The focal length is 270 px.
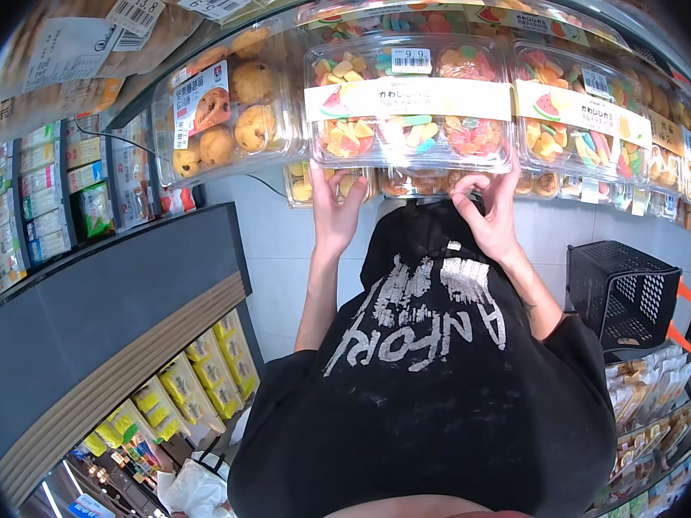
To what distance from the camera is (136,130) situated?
974mm

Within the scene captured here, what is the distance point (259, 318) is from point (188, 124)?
1.687 m

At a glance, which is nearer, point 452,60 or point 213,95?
point 452,60

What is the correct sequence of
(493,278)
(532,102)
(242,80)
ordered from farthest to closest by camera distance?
1. (493,278)
2. (242,80)
3. (532,102)

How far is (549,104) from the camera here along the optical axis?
176 millimetres

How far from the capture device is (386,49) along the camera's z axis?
20.9cm

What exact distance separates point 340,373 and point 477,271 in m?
0.227

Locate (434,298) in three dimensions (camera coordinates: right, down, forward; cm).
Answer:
(10.1, 4.4, 28.7)

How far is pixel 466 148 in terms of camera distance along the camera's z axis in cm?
24.2

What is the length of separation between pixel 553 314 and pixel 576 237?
1.170m

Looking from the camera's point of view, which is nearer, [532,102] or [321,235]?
[532,102]

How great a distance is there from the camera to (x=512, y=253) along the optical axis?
0.909 ft

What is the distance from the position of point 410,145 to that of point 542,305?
0.272 m

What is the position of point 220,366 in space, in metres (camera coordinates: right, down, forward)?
(-0.815, 0.693, 1.497)

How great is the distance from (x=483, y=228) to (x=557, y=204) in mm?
1229

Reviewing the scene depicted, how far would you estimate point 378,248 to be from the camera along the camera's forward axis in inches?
19.24

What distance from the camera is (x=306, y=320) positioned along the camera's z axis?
369mm

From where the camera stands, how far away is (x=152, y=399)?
96.8 centimetres

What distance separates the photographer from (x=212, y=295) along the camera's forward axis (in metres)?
1.343

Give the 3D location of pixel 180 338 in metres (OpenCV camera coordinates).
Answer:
(-0.829, 0.391, 1.106)

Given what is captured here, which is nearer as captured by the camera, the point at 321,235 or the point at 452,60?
the point at 452,60

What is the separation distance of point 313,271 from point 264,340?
5.524 ft

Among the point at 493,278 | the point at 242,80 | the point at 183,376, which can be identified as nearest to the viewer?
the point at 242,80
